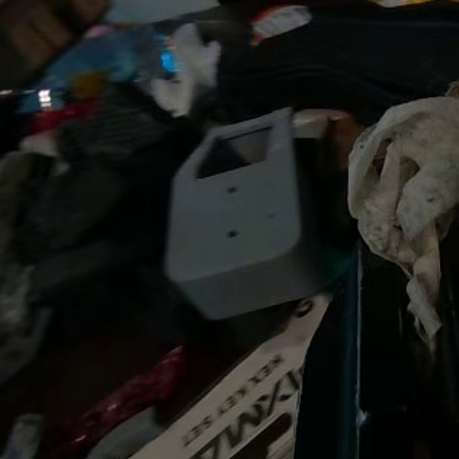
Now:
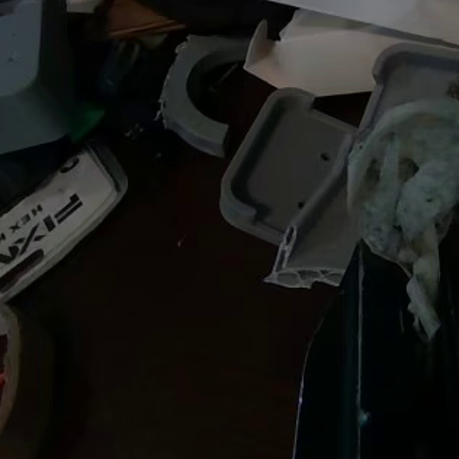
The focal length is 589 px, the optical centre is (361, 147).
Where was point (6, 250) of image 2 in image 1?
[250, 408]
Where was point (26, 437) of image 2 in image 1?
out of view
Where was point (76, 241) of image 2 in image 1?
hidden
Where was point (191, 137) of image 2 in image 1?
hidden
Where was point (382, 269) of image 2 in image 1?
on the gripper
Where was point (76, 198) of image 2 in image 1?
hidden
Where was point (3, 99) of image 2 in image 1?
[267, 261]
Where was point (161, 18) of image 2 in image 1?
hidden
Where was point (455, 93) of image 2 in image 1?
on the gripper
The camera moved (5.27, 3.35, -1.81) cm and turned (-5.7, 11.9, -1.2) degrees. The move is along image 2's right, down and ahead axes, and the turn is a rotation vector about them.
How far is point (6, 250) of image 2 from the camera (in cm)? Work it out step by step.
In image 1: (250, 408)
Lens distortion: small
With the camera's turn undone = (250, 408) rotated by (5.7, -11.9, 1.2) degrees = (118, 351)
Parallax in x = 118 - 6 = 112 px
Pixels from centre = 118 - 361 = -243 px
Depth = (focal length * move right - pixels from centre * move ahead) / parallax = (589 * 5.27 - (-243) * (-1.81)) / 112 = (3104.03 - 439.83) / 112 = 2664.2 / 112 = 23.8 cm
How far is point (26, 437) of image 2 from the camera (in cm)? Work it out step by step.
In image 1: out of view, so can't triangulate
Depth: about 16.5 cm
